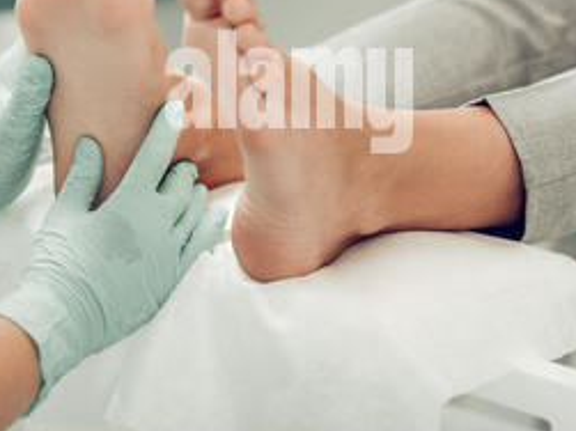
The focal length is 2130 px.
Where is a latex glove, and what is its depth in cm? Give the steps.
Location: (111, 251)
Endpoints: (37, 400), (184, 111)
Span in the image = sqrt((184 - 37)^2 + (400 - 111)^2) = 324 px
Physical span: about 21.6 cm
Depth = focal length * physical span / span in the image = 2130 * 21.6 / 324 = 142.0 cm
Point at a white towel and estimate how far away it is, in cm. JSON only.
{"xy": [285, 331], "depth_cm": 135.6}
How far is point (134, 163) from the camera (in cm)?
145.4
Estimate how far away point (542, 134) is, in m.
1.447
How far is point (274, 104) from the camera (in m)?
1.349
